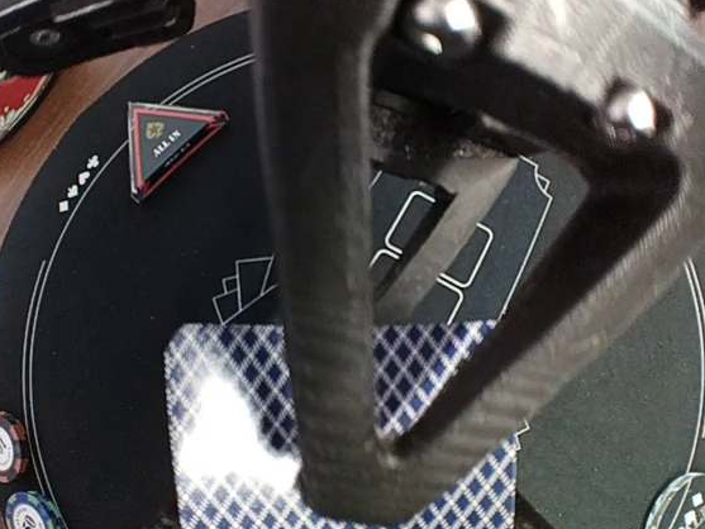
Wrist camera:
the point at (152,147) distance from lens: 22 cm
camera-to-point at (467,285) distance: 20 cm
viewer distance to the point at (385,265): 20 cm
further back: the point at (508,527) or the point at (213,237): the point at (213,237)
